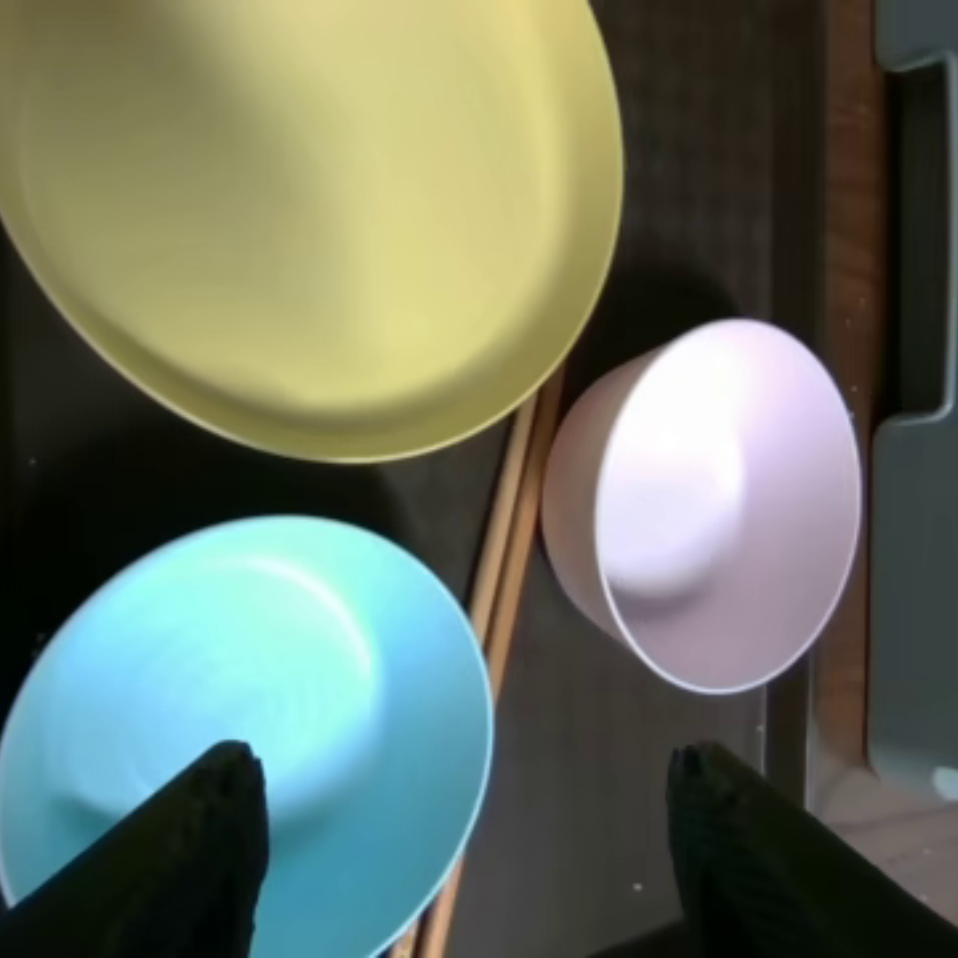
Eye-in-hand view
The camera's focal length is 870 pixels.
Along where the gripper points, the separation between its tips and the light blue bowl at (280, 639) is 132 mm.
Horizontally, the light blue bowl at (280, 639) is offset from the gripper to the left.
